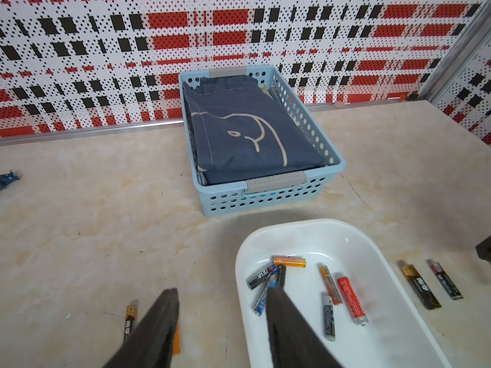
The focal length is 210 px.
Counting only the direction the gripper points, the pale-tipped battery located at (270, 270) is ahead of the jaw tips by 130 mm.
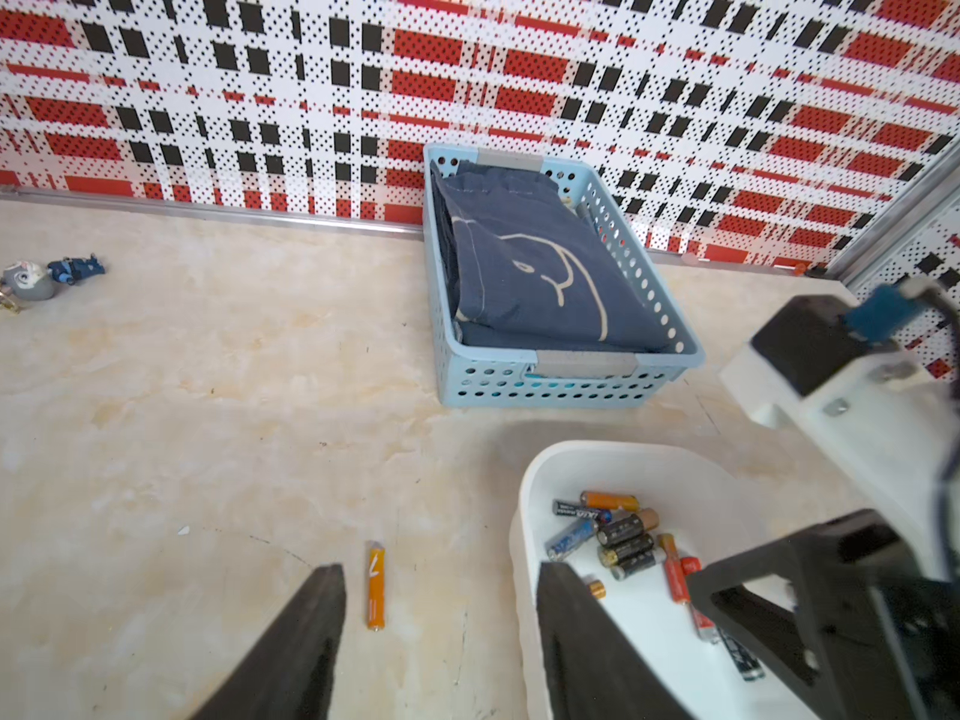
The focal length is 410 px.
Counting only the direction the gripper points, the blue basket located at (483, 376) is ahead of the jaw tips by 213 mm.
